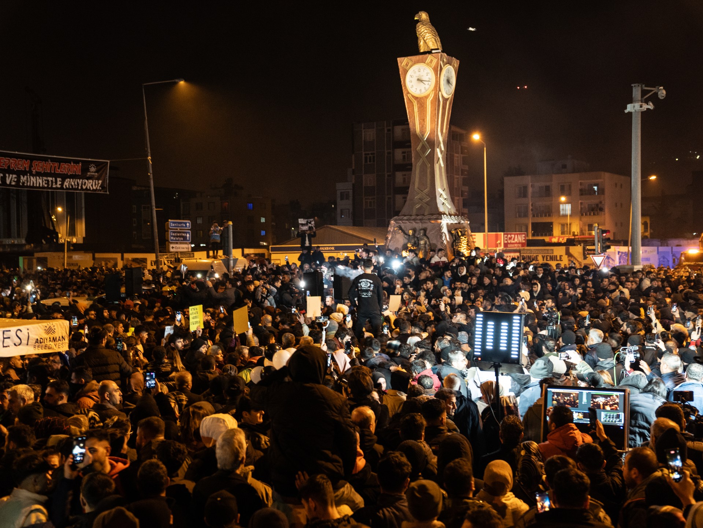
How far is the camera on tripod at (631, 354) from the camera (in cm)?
964.8
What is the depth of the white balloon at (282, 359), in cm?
809.4
